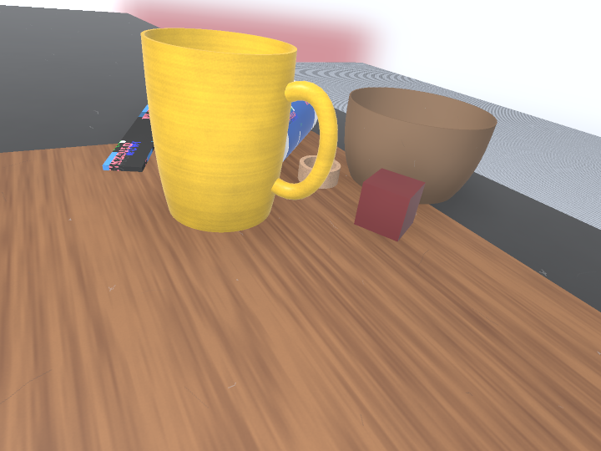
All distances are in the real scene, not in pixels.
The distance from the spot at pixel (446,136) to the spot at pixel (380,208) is 6.8cm.
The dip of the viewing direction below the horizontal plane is 32°.
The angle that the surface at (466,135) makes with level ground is 89°.
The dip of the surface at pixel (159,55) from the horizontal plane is 90°.
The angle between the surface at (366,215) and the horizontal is 90°.
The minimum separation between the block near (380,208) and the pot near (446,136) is 1.2cm.
